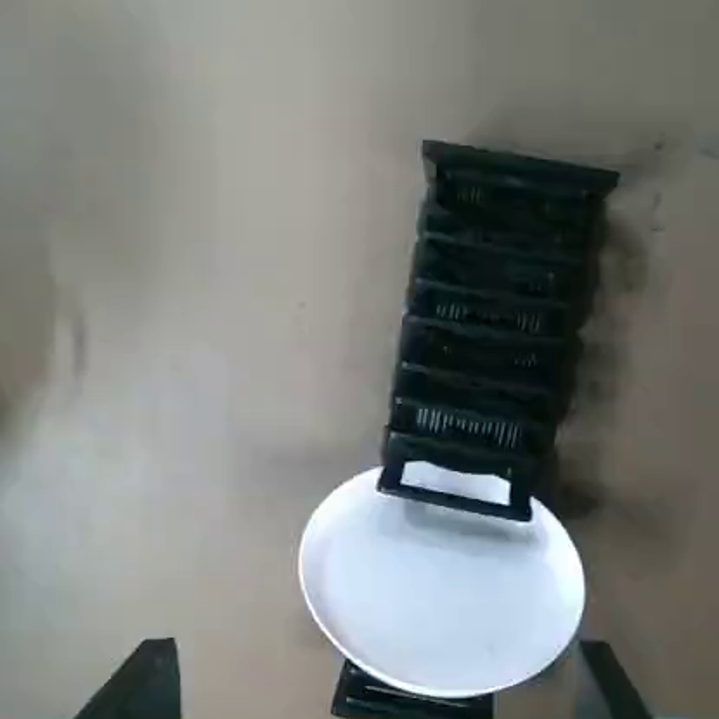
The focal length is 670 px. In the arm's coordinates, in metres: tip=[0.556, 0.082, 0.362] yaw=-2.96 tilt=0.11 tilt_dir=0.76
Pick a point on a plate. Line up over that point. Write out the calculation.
Plate: pixel (453, 603)
Going straight down, the gripper lands at: (448, 411)
Gap right in the image ≈ 0.004 m
Gap up in the image ≈ -0.120 m
Image right, in the arm's axes = (cos(yaw), sin(yaw)) = (cos(-2.96), sin(-2.96)) = (-0.984, -0.181)
Image up, in the arm's axes = (-sin(yaw), cos(yaw)) = (0.181, -0.984)
Move = gap right · image right + gap up · image up = 0.004 · (-0.984, -0.181) + (-0.120) · (0.181, -0.984) = (-0.026, 0.117) m
Target = tip + move = (0.556, 0.082) + (-0.026, 0.117) = (0.530, 0.199) m
Distance to move = √((-0.026)² + 0.117²) = 0.120 m
Lined up before moving (within 0.02 m)? 0.120 ≥ 0.02, so no
